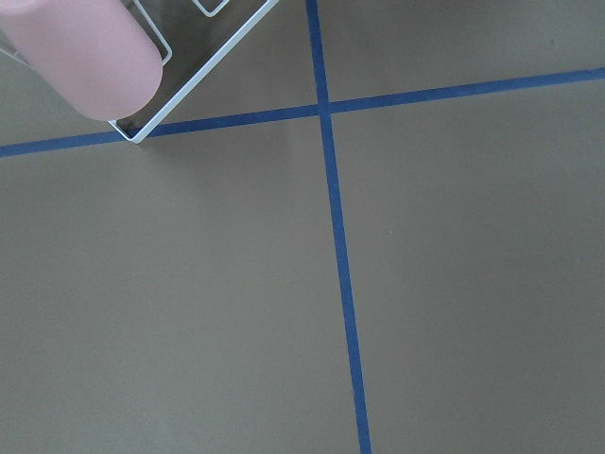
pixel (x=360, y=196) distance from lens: 388 mm
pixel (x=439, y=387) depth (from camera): 388 mm
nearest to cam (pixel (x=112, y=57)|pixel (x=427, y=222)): Pixel (x=112, y=57)
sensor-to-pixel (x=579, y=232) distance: 383 mm
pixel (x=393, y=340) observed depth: 389 mm
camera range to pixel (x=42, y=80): 393 mm
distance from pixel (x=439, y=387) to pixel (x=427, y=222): 146 mm
